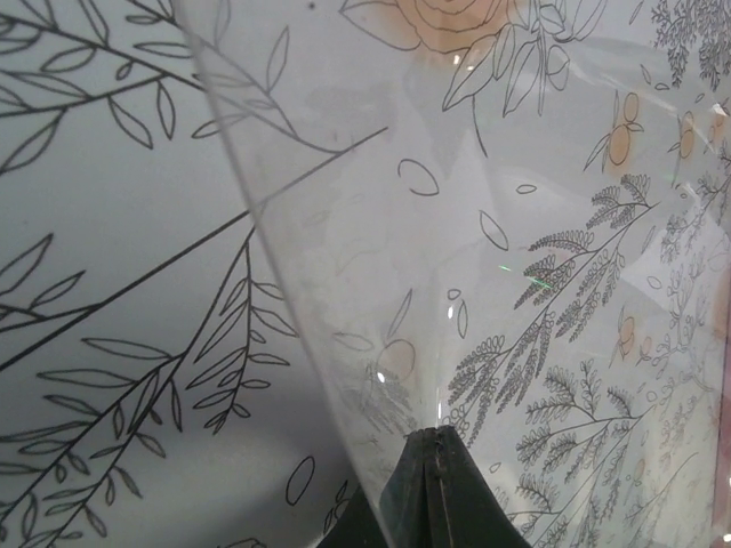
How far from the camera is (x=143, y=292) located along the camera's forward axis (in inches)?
2.51

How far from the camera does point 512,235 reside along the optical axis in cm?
10.6

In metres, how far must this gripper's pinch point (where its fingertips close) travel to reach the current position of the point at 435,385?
0.013

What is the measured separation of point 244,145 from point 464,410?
0.072m

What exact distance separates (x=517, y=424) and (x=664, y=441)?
11.9cm

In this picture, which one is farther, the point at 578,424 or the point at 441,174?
the point at 578,424

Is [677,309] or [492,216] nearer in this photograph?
[492,216]

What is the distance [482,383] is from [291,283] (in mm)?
55

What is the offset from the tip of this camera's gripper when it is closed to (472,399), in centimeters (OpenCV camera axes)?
(1.3, -0.6, 1.4)

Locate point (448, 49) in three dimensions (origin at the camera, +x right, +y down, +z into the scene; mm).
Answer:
(15, -39, 85)

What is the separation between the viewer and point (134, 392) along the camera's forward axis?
65 mm

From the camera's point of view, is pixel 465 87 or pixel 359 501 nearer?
pixel 359 501

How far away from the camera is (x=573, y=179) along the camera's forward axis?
0.117 metres

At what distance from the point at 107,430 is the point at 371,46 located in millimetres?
65

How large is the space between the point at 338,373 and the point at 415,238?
0.027 meters

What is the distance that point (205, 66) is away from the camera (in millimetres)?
63

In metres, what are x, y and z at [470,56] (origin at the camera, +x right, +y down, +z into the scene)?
(0.019, -0.040, 0.089)

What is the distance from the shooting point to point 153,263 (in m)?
0.064

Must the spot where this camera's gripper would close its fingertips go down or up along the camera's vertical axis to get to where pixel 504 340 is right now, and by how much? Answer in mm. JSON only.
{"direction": "up", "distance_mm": 19}

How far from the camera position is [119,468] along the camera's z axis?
0.217 feet

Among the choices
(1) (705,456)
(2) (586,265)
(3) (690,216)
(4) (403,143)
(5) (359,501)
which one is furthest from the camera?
(1) (705,456)

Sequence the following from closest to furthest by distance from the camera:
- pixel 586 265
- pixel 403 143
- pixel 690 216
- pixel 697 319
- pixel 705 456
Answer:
pixel 403 143 < pixel 586 265 < pixel 690 216 < pixel 697 319 < pixel 705 456

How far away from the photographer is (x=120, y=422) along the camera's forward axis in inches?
2.57

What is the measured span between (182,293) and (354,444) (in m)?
0.043

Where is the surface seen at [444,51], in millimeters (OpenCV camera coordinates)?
(14, -39, 85)

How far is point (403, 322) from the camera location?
0.301ft

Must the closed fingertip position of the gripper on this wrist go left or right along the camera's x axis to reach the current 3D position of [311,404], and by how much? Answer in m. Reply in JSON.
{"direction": "left", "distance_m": 0.020}
